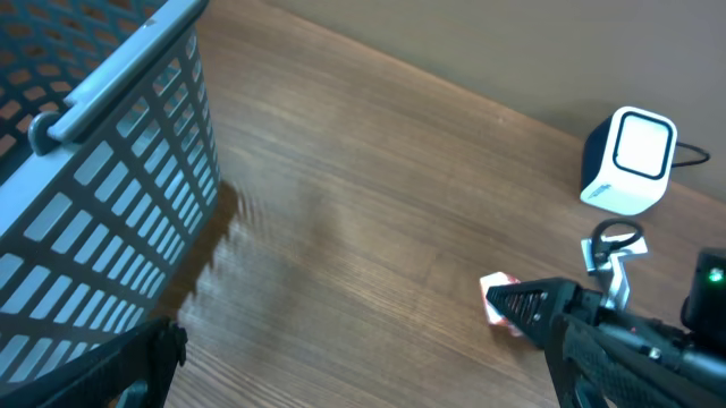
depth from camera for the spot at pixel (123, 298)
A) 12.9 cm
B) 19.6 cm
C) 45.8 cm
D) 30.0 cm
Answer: D) 30.0 cm
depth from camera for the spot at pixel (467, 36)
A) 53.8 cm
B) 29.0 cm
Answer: A) 53.8 cm
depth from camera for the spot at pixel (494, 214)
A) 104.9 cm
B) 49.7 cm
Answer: B) 49.7 cm
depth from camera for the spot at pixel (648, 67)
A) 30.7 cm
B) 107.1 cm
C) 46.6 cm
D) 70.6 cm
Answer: C) 46.6 cm
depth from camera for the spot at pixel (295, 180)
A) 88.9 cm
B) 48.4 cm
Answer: B) 48.4 cm
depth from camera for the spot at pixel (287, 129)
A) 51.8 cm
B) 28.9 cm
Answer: A) 51.8 cm
